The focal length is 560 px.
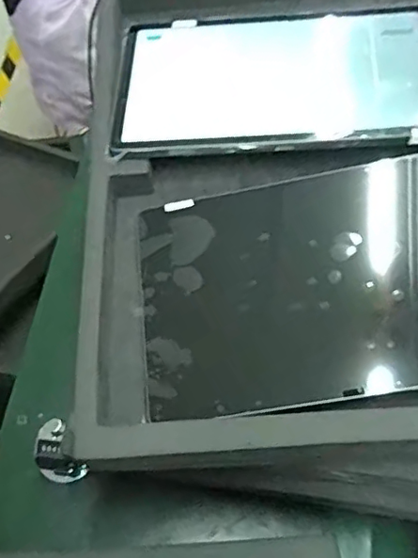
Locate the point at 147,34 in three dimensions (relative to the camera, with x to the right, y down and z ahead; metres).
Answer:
(-0.054, -0.208, 0.523)

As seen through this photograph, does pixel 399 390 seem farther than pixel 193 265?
No

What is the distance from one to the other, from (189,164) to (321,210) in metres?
0.10

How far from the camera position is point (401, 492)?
375mm

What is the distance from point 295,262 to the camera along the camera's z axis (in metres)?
0.37

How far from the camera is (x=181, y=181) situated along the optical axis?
1.382ft

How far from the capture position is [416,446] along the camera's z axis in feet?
1.02

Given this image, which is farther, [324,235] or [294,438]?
[324,235]

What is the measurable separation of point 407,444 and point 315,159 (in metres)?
0.21

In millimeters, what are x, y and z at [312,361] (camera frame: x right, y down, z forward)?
(63, 52, 337)

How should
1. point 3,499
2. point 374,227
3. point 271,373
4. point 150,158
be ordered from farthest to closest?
point 3,499 > point 150,158 > point 374,227 > point 271,373

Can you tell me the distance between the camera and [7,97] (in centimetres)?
181.2

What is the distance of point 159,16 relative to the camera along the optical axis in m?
0.53

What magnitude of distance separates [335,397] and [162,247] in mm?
160

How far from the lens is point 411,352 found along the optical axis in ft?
1.08

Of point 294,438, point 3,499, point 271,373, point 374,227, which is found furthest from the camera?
point 3,499

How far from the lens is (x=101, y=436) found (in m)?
0.31

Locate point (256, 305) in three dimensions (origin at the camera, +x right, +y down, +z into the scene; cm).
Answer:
(3.1, 2.0, 36.5)

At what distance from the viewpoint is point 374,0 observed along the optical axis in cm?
52.2

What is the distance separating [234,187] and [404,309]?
14.9 centimetres

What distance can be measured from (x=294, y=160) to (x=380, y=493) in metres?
0.24

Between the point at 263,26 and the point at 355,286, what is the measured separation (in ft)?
0.91

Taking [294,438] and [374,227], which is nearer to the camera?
[294,438]
